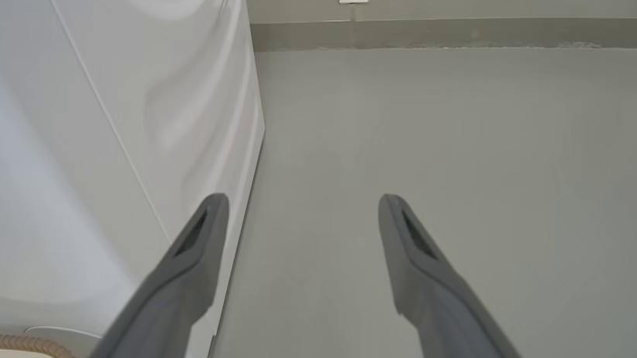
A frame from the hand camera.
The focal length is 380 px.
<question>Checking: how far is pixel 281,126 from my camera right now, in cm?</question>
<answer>68.9 cm</answer>
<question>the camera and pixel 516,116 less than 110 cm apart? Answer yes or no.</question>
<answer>yes</answer>
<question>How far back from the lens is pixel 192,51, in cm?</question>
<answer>32.3 cm</answer>
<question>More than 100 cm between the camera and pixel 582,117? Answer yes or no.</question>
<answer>no</answer>
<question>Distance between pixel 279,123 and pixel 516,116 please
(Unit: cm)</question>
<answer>42.3 cm</answer>
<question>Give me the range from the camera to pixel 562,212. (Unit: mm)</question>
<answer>550 mm</answer>
